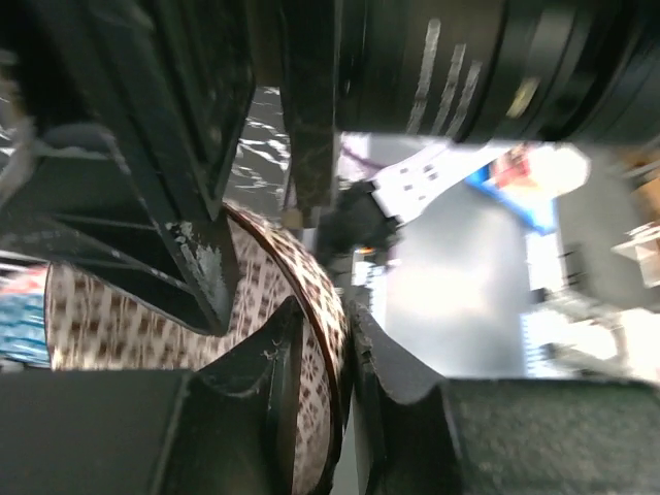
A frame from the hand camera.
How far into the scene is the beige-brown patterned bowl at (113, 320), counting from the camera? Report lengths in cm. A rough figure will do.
17
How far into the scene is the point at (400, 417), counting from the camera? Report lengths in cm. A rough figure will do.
5
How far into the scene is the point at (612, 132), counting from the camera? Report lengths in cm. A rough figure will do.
10
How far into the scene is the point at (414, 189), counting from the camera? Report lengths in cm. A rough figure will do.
43
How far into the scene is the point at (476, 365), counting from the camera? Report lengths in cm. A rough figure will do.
67
